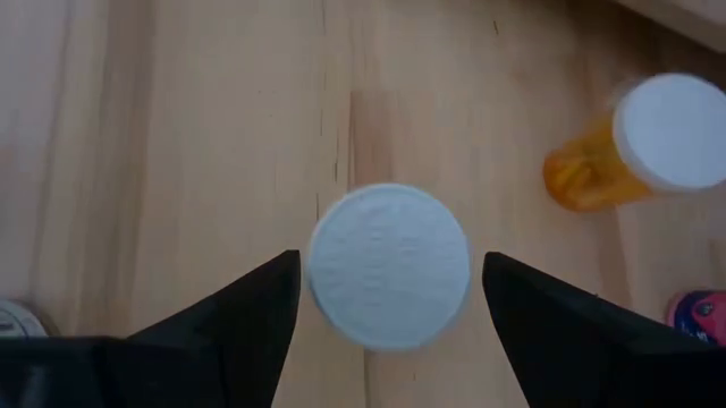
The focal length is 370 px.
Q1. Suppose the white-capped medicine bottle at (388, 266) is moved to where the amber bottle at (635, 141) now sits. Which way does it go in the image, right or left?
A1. Right

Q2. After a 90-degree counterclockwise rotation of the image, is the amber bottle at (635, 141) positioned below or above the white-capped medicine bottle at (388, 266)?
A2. Above

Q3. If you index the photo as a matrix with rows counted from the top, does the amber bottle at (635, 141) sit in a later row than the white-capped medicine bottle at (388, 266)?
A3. No

